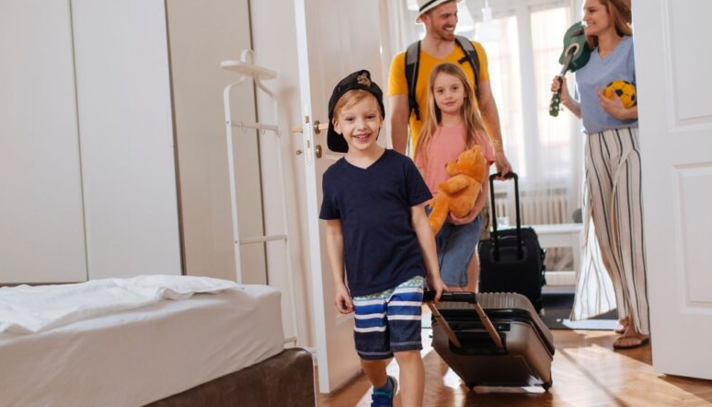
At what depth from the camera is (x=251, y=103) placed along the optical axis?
3653mm

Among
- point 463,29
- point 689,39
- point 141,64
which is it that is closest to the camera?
point 689,39

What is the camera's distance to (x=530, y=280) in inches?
165

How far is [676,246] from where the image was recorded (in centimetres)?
278

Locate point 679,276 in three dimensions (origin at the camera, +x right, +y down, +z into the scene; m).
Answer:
(1.22, 0.28, 2.79)

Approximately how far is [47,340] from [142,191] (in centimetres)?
209

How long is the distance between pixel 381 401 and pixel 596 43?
85.6 inches

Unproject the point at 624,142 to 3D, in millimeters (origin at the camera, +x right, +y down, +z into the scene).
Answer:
(1242, -283, 3429)

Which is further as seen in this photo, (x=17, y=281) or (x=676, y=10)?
(x=17, y=281)

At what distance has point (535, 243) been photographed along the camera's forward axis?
4.22m

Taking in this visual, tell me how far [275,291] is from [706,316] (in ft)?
5.43

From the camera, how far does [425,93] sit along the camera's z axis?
329 cm

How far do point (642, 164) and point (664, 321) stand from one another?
0.61m

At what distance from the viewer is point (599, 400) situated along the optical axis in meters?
2.56

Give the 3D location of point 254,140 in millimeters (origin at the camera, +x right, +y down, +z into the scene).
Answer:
(-506, -313, 3664)

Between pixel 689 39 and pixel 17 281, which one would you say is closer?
pixel 689 39

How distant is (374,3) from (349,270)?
1.99 m

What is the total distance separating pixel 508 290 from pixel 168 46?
2274 mm

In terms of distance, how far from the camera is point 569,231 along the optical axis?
537cm

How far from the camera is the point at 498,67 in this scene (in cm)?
680

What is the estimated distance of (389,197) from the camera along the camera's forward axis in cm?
213

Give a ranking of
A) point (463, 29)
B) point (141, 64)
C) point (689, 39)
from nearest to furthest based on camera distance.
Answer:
1. point (689, 39)
2. point (141, 64)
3. point (463, 29)

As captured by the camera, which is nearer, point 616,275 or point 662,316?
point 662,316
